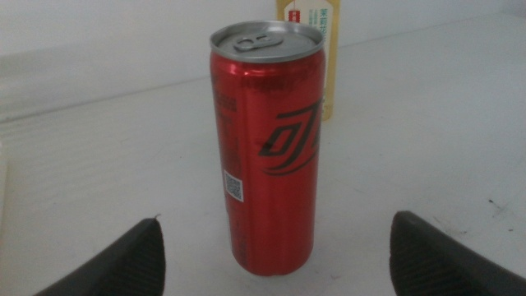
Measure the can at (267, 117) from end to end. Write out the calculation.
True size ≈ 15.1 cm
Opposite edges: (267, 21), (267, 275)
Apparent size = 275 - 21 = 254 px
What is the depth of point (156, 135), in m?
0.401
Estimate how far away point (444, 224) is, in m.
0.274
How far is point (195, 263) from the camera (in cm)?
25.9
